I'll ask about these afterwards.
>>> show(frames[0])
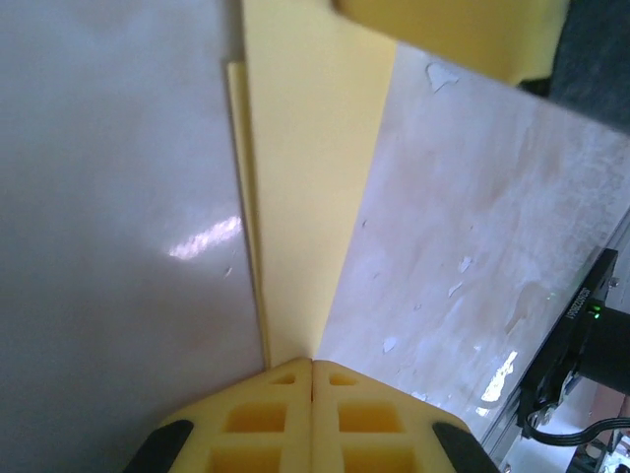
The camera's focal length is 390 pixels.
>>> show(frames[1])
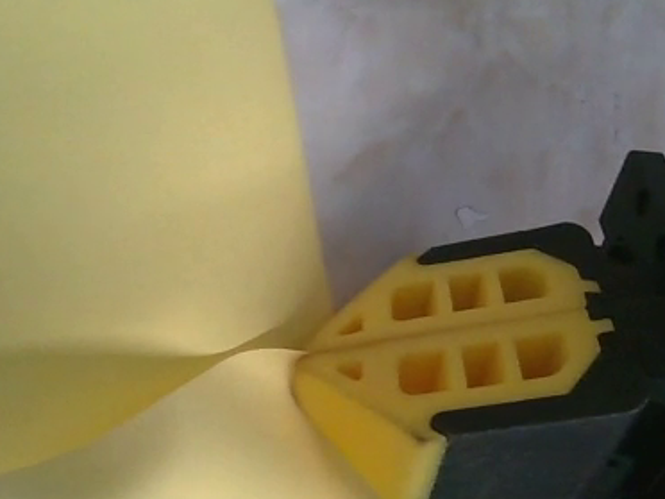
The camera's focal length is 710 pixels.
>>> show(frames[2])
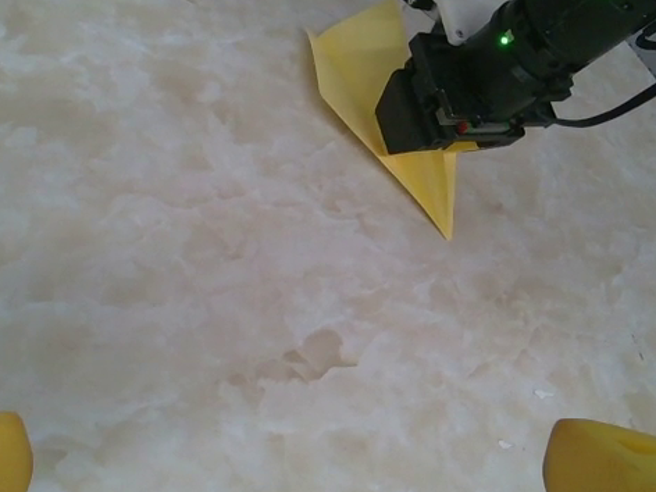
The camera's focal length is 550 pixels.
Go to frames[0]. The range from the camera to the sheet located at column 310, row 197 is 0.08 m.
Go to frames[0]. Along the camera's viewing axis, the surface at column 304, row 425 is 0.06 m out.
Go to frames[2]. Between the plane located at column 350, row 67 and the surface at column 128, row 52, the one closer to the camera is the surface at column 128, row 52.
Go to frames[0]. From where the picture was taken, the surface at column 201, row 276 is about 0.07 m away.
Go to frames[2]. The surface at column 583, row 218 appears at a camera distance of 0.50 m.
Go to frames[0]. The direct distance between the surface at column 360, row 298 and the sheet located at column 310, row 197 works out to 0.04 m.
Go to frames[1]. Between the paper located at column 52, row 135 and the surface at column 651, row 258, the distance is 0.12 m.
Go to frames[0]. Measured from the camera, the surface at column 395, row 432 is 0.07 m away.
